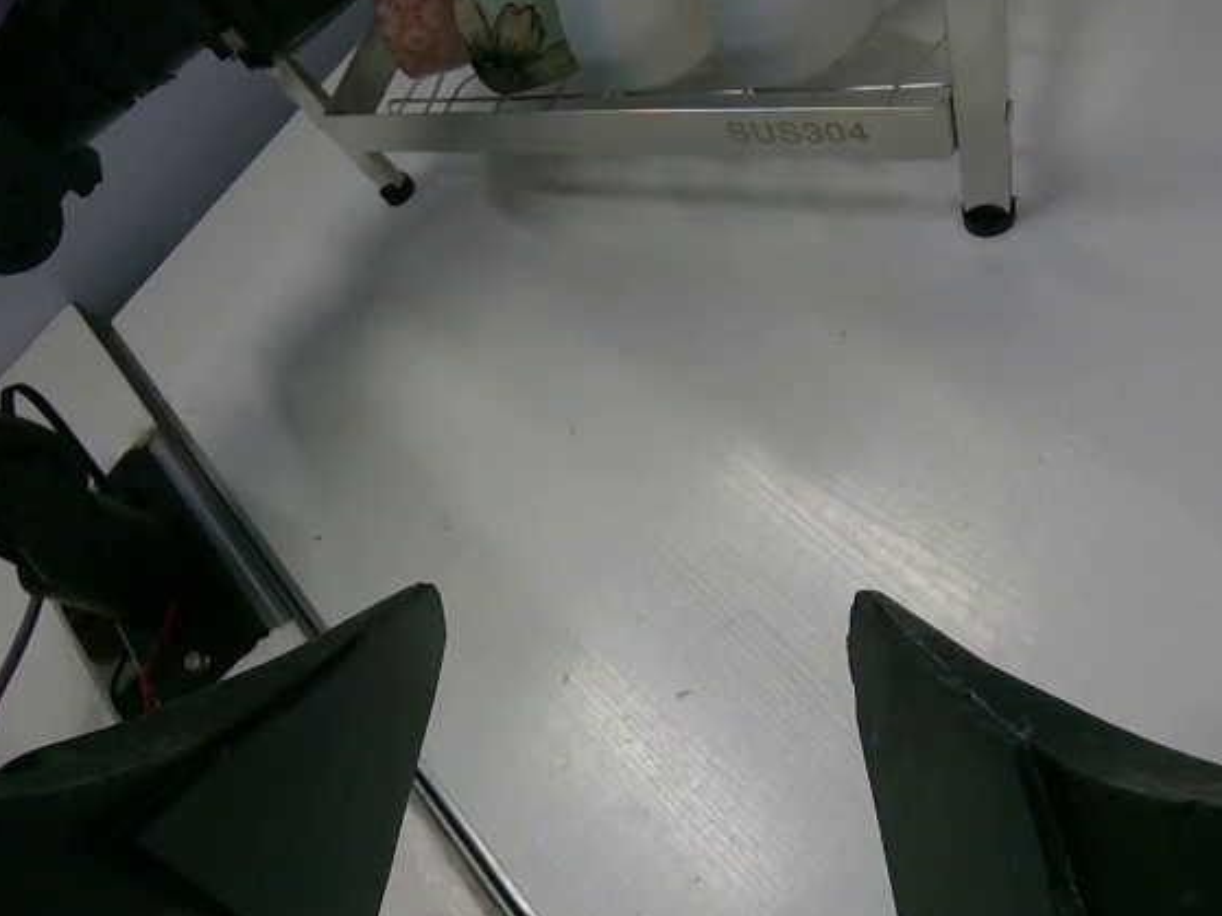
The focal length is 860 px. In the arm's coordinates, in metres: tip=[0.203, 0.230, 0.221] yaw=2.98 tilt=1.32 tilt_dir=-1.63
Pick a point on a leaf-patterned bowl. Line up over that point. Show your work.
Leaf-patterned bowl: at (510, 25)
Going straight down, the gripper lands at: (880, 759)
Gap right in the image ~ -0.123 m
Gap up in the image ~ 0.336 m
Image right, in the arm's axes = (cos(yaw), sin(yaw)) = (cos(2.98), sin(2.98)) = (-0.987, 0.161)
Image up, in the arm's axes = (-sin(yaw), cos(yaw)) = (-0.161, -0.987)
Move = gap right * image right + gap up * image up = -0.123 * (-0.987, 0.161) + 0.336 * (-0.161, -0.987) = (0.067, -0.351) m
Target = tip + move = (0.203, 0.230) + (0.067, -0.351) = (0.270, -0.121) m
Distance to move = sqrt(0.067**2 + (-0.351)**2) = 0.357 m
Lined up before the move (within 0.02 m)? 0.357 >= 0.02, so no
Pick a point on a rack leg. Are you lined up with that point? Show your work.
Rack leg: at (987, 145)
Going straight down, the gripper lands at: (880, 759)
Gap right in the image ~ 0.076 m
Gap up in the image ~ 0.233 m
Image right, in the arm's axes = (cos(yaw), sin(yaw)) = (cos(2.98), sin(2.98)) = (-0.987, 0.161)
Image up, in the arm's axes = (-sin(yaw), cos(yaw)) = (-0.161, -0.987)
Move = gap right * image right + gap up * image up = 0.076 * (-0.987, 0.161) + 0.233 * (-0.161, -0.987) = (-0.113, -0.218) m
Target = tip + move = (0.203, 0.230) + (-0.113, -0.218) = (0.090, 0.012) m
Distance to move = sqrt((-0.113)**2 + (-0.218)**2) = 0.246 m
Lined up (within 0.02 m)? 0.246 >= 0.02, so no
